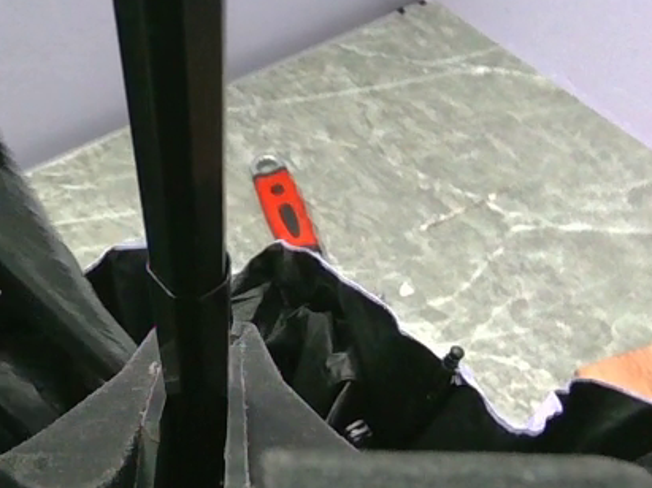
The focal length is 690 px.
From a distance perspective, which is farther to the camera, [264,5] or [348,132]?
[264,5]

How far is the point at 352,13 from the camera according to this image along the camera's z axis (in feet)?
2.789

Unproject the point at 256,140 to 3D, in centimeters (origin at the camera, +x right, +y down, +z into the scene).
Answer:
(-7.2, -10.5, 69.1)

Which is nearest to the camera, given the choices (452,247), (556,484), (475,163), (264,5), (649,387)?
(556,484)

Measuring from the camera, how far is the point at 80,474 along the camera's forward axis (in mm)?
68

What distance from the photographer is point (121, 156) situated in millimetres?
689

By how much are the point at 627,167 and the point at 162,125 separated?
651mm

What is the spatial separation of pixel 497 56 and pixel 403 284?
0.320 meters

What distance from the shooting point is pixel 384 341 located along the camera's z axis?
0.208 meters

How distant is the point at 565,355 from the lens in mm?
527

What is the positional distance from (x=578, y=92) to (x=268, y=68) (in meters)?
0.317

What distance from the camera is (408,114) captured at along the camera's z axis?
706mm

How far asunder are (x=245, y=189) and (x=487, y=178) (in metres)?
0.221

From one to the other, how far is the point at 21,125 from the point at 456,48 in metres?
0.473

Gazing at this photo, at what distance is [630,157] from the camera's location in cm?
65.4

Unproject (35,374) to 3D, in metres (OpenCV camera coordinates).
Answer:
(-0.072, 0.032, 0.163)

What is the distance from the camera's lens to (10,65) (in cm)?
64.1

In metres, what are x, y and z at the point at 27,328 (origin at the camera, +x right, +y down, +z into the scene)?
(-0.076, 0.022, 0.168)

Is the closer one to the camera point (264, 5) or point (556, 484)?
point (556, 484)

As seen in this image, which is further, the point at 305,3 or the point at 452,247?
the point at 305,3

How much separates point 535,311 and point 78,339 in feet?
1.496

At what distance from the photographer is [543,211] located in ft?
2.025

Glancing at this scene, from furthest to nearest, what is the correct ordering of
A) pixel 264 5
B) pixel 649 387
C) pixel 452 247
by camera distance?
pixel 264 5 → pixel 452 247 → pixel 649 387
